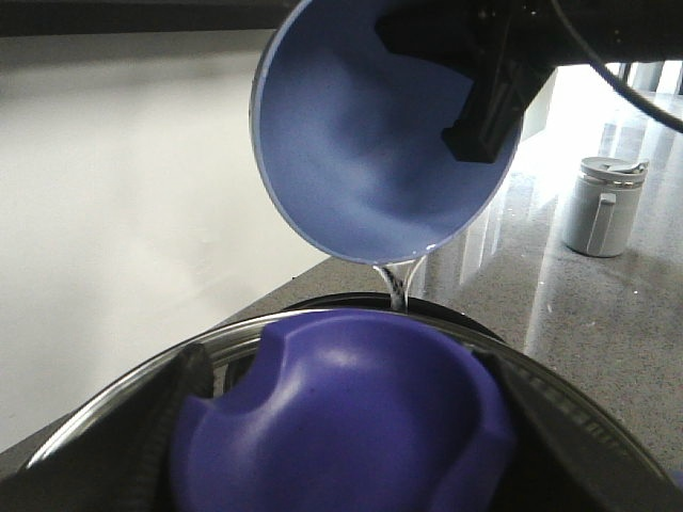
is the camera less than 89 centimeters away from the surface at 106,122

yes

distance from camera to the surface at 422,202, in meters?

0.305

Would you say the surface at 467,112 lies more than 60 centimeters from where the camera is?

no

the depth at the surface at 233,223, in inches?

21.0

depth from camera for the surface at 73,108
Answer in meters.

0.368

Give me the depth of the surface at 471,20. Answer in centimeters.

25.9

